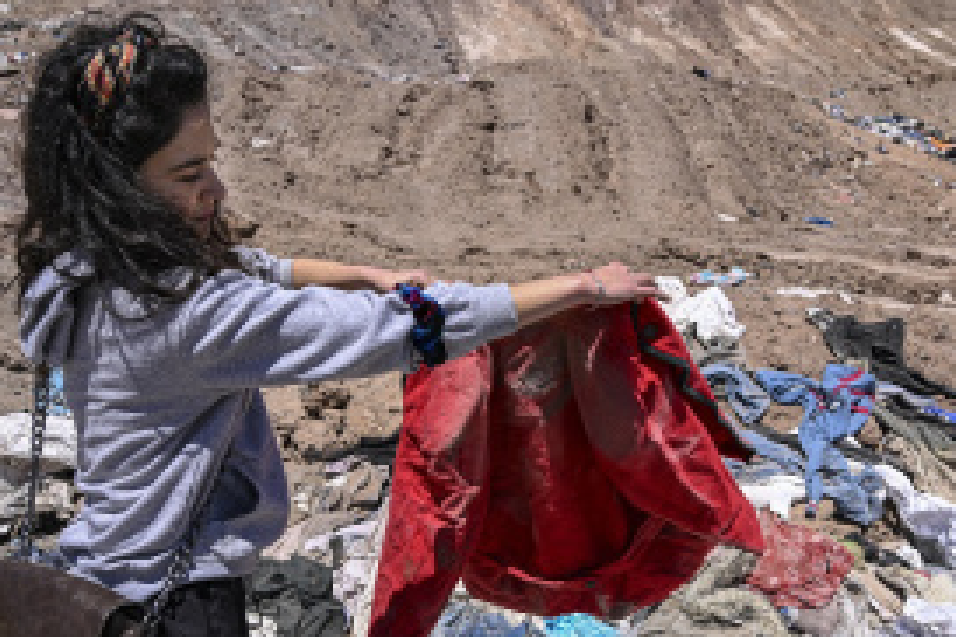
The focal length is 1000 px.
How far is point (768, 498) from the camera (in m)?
4.777
